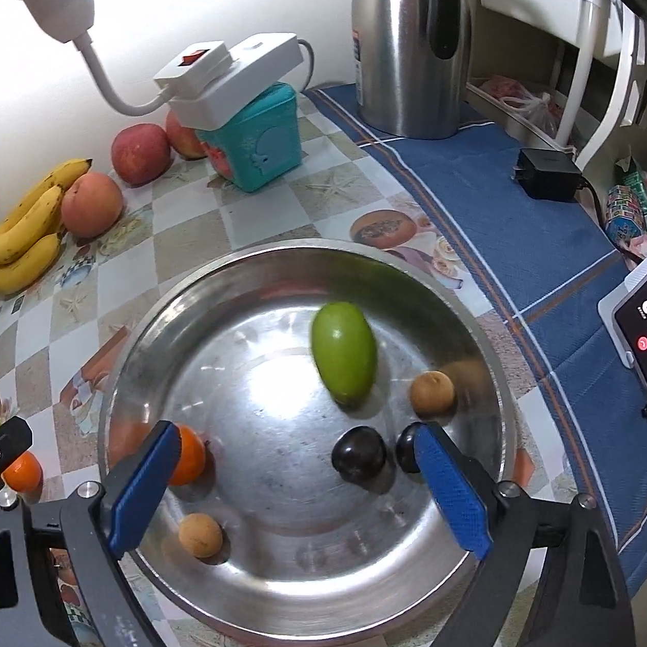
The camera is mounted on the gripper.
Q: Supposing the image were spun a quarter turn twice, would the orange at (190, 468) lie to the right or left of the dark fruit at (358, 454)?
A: right
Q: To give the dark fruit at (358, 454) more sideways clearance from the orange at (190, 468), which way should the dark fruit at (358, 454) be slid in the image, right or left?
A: right
